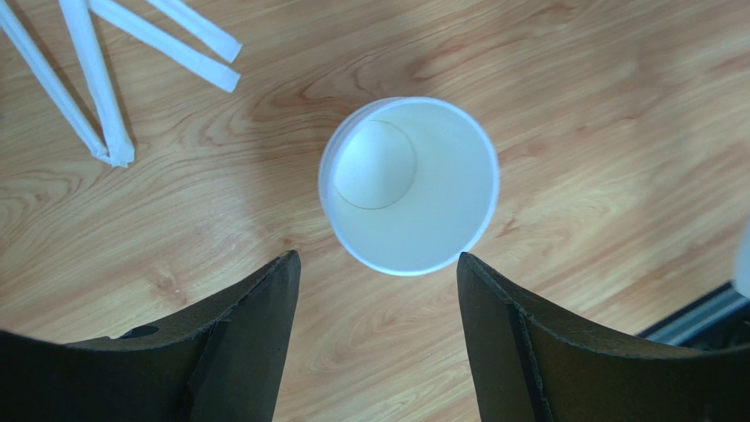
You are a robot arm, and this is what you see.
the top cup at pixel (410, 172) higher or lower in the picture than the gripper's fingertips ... higher
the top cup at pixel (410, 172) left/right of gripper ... right
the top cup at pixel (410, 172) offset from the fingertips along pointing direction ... 0.124 m
